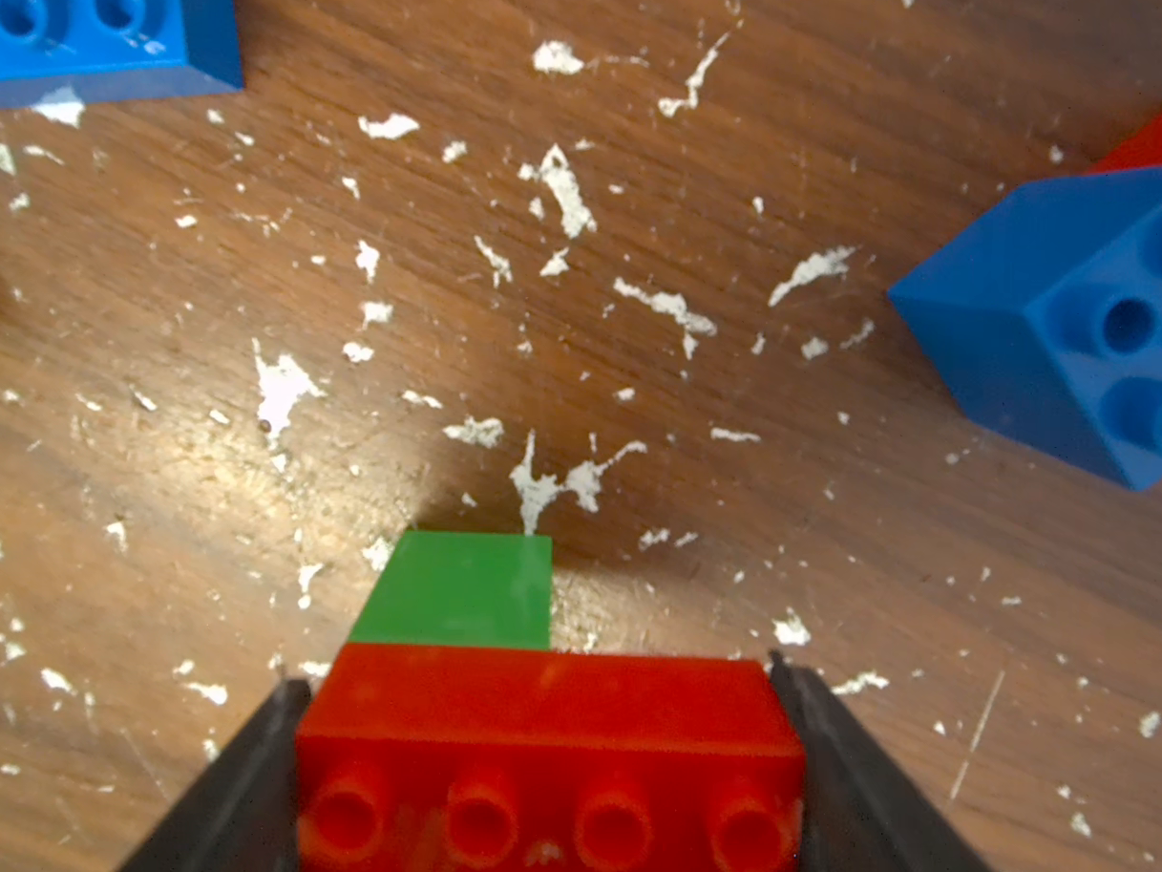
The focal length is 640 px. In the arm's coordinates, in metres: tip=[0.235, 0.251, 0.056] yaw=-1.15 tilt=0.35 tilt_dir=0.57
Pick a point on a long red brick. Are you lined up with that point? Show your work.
Long red brick: pixel (545, 775)
Going straight down, the gripper lands at: (528, 718)
Offset right in the image ≈ 0.003 m
Offset up in the image ≈ 0.006 m, ignoring height (the point only appears below the landing spot because of the viewpoint)
Image right, in the arm's axes = (cos(yaw), sin(yaw)) = (cos(-1.15), sin(-1.15)) = (0.408, -0.913)
Image up, in the arm's axes = (-sin(yaw), cos(yaw)) = (0.913, 0.408)
Move = offset right × image right + offset up × image up = 0.003 × (0.408, -0.913) + 0.006 × (0.913, 0.408) = (0.007, 0.000) m
Target = tip + move = (0.235, 0.251) + (0.007, 0.000) = (0.242, 0.251) m
Length of the move = √(0.007² + 0.000²) = 0.007 m
Lined up (within 0.02 m)? 0.007 < 0.02, so yes
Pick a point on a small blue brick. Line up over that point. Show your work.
Small blue brick: pixel (1137, 320)
Going straight down, the gripper lands at: (528, 718)
Offset right in the image ≈ 0.081 m
Offset up in the image ≈ 0.056 m
Image right, in the arm's axes = (cos(yaw), sin(yaw)) = (cos(-1.15), sin(-1.15)) = (0.408, -0.913)
Image up, in the arm's axes = (-sin(yaw), cos(yaw)) = (0.913, 0.408)
Move = offset right × image right + offset up × image up = 0.081 × (0.408, -0.913) + 0.056 × (0.913, 0.408) = (0.084, -0.051) m
Target = tip + move = (0.235, 0.251) + (0.084, -0.051) = (0.319, 0.200) m
Length of the move = √(0.084² + (-0.051)²) = 0.098 m
Lined up before the move (within 0.02 m)? 0.098 ≥ 0.02, so no
